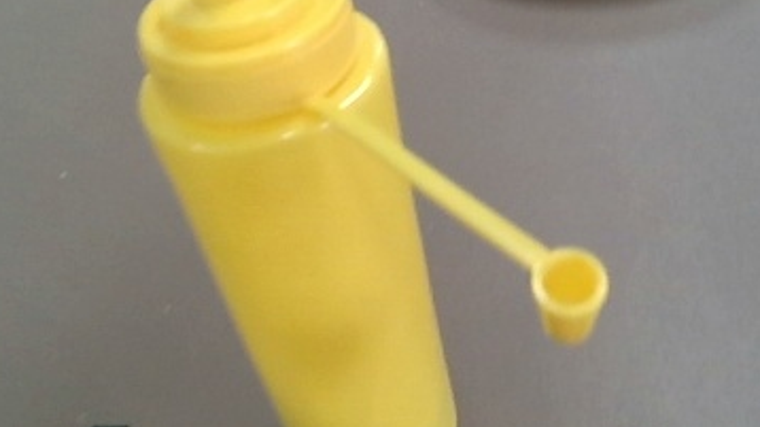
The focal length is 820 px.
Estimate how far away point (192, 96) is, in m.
0.14
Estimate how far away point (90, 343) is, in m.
0.28
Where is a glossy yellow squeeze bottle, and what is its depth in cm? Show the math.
Position in the image: (300, 221)
Endpoints: (186, 208), (395, 113)
Span in the image = sqrt((395 - 186)^2 + (208 - 113)^2) = 230 px
Actual span: about 4.3 cm
Depth = focal length * actual span / span in the image = 820 * 4.3 / 230 = 15.3 cm
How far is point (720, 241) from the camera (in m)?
0.28
